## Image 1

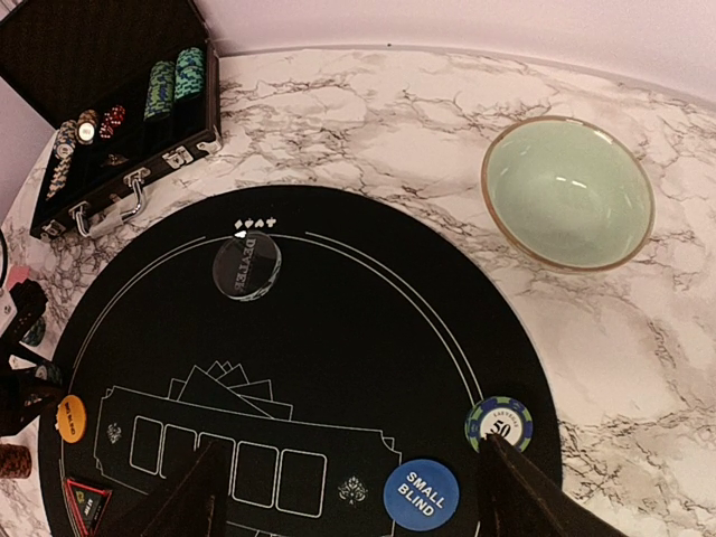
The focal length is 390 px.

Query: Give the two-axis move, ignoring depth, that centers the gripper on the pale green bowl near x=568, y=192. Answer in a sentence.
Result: The alignment correction needed for the pale green bowl near x=568, y=192 in the gripper's frame is 160 mm right and 27 mm up.
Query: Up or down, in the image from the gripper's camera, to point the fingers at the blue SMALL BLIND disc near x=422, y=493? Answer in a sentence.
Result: In the camera picture, the vertical way to aim at the blue SMALL BLIND disc near x=422, y=493 is down.
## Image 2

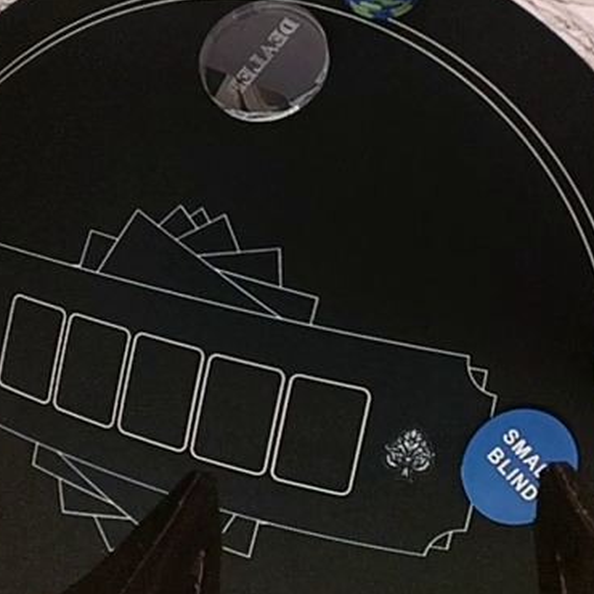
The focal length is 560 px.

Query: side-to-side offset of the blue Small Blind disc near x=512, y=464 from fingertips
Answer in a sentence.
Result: Seen from the wrist camera, the blue Small Blind disc near x=512, y=464 is offset from the fingertips by 55 mm right.
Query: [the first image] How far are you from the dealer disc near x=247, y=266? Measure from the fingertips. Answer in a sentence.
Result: The dealer disc near x=247, y=266 is located 236 mm from the end effector's fingertips.
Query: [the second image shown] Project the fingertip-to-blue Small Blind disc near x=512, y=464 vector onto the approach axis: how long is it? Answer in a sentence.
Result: Along the tool axis, the blue Small Blind disc near x=512, y=464 sits beyond the tool tip by 78 mm.
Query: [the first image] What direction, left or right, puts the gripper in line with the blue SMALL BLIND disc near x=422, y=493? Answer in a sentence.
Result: To grasp the blue SMALL BLIND disc near x=422, y=493, the jaws have to slide right.
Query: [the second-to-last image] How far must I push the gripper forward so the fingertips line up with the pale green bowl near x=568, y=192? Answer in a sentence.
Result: The gripper's remaining advance to be level with the pale green bowl near x=568, y=192 is 183 mm.
